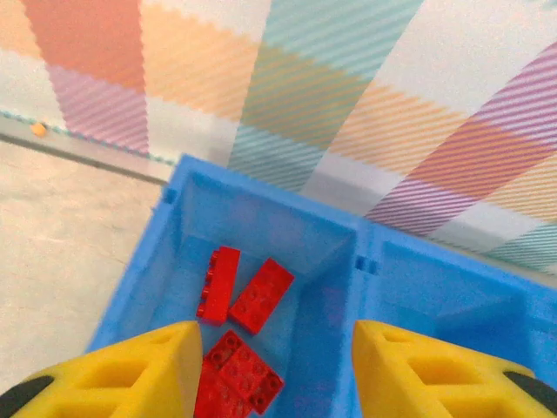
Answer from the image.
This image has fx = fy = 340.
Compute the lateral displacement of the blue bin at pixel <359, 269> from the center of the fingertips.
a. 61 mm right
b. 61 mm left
a
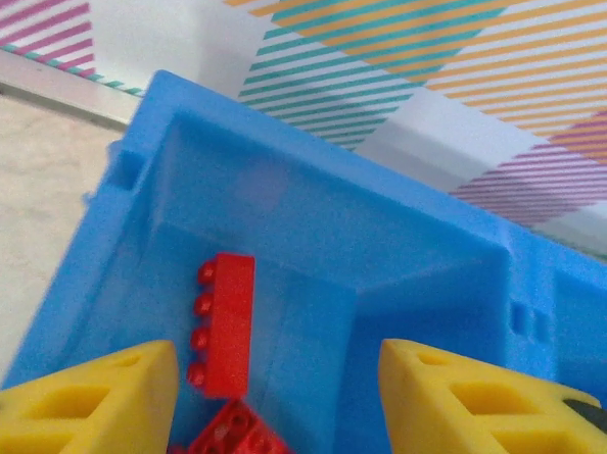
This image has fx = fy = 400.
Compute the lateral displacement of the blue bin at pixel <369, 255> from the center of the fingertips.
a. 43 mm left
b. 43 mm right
b
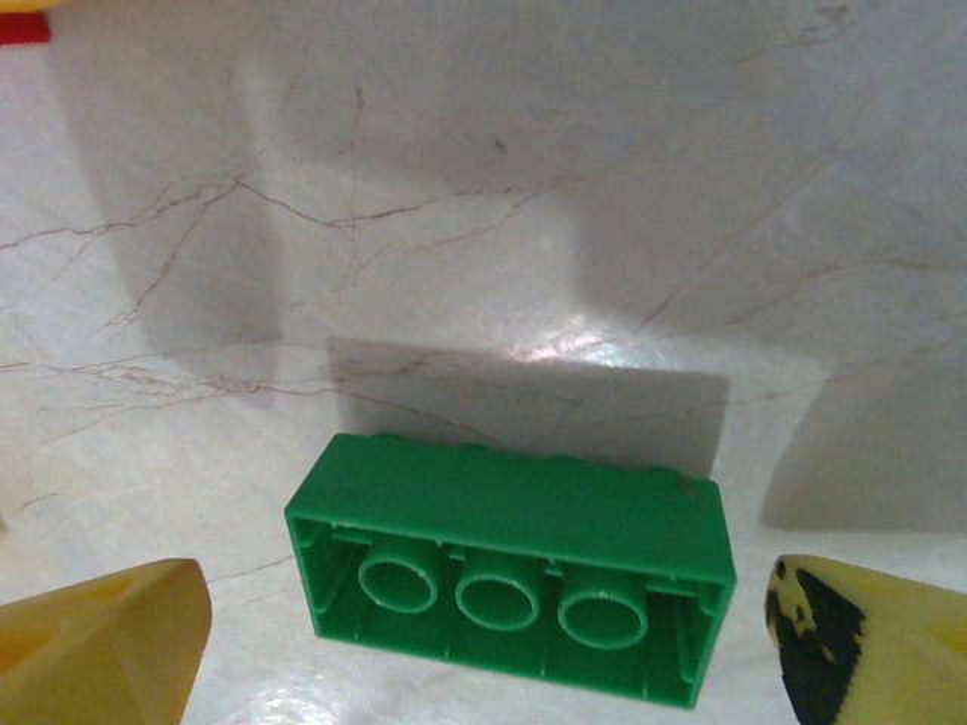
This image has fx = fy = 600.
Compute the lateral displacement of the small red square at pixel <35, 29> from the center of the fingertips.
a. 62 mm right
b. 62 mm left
b
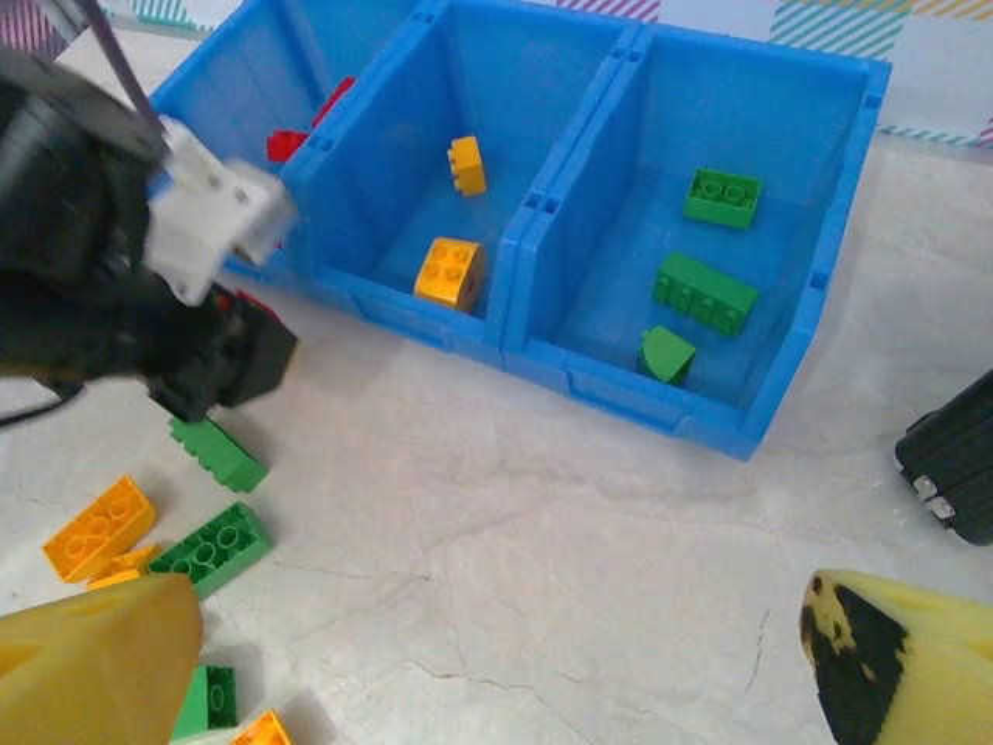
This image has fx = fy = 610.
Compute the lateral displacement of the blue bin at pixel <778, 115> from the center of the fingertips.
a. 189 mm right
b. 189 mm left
a
